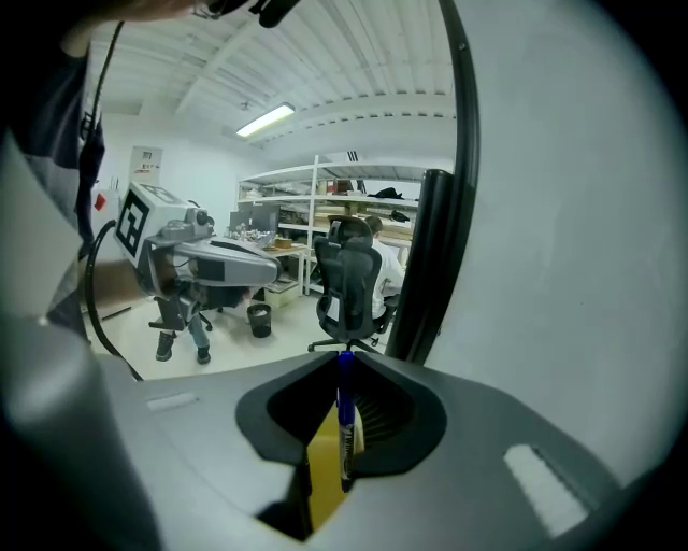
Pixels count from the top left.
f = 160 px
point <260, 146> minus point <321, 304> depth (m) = 1.49
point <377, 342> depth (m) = 1.51
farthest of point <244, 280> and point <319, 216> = point <319, 216>
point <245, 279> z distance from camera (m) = 0.15
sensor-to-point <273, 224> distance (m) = 1.64
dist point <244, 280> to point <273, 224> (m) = 1.73
